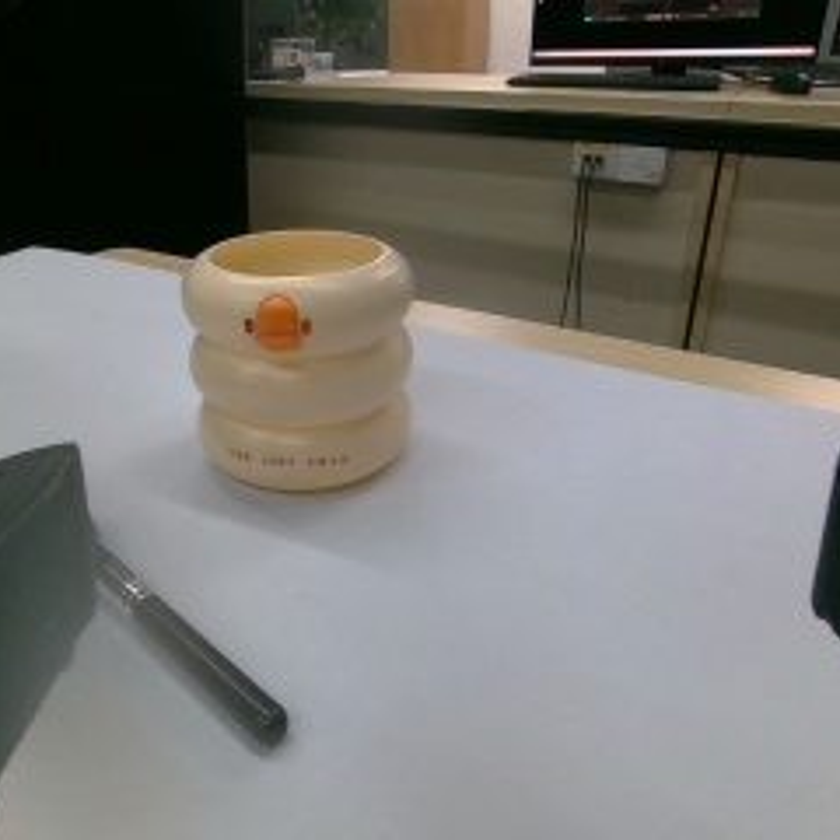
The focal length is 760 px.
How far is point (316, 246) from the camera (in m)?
0.374
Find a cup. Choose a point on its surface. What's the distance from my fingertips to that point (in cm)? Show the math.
Where the fingertips would meet: at (444, 462), depth: about 11.2 cm
Cup: at (299, 358), depth: about 30.6 cm
Ahead = object depth - fingertip depth = 30.6 - 11.2 = 19.4 cm
Right of the fingertips: about -4.3 cm
Down from the fingertips: about -3.0 cm
Distance = sqrt(ahead^2 + right^2 + down^2) = sqrt(19.4^2 + (-4.3)^2 + (-3.0)^2) = 20.1 cm
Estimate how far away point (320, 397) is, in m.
0.317
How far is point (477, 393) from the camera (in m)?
0.435
